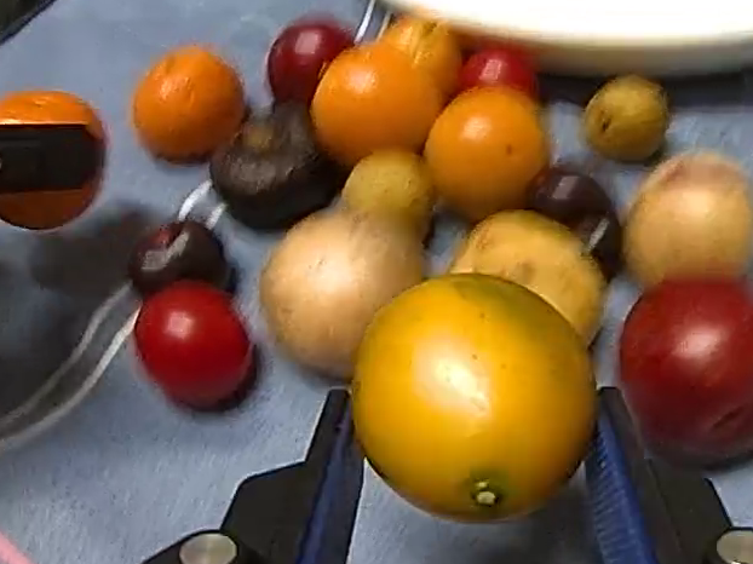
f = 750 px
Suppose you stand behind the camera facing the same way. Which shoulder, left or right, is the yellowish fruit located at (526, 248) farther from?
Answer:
Left
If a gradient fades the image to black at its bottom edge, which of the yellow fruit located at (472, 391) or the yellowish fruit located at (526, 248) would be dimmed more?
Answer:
The yellow fruit
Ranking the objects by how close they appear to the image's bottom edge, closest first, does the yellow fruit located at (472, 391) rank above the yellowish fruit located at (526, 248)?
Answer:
Yes
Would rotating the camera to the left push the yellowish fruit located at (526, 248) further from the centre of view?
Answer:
Yes
